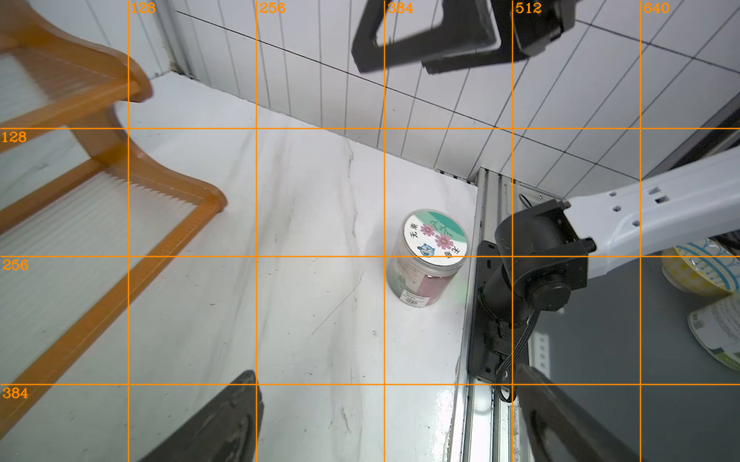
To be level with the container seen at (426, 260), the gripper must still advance 16.2 cm.
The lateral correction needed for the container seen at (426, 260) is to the right.
